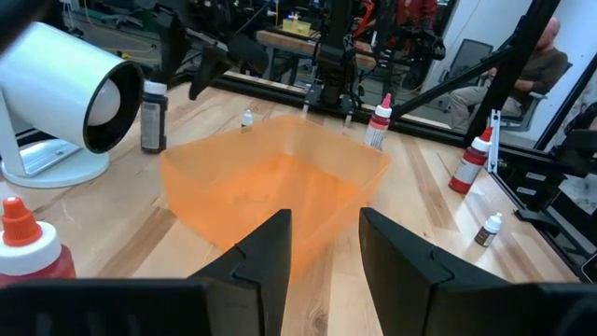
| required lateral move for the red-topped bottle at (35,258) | left |
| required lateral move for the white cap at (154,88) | left |
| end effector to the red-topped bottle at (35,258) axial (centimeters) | 3.3 |
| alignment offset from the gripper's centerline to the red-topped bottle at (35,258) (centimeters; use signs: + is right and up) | [-14.7, -4.0] |
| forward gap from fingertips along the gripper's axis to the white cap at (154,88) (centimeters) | 31.1 |
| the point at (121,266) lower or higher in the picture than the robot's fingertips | lower |
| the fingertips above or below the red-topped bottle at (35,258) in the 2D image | above |
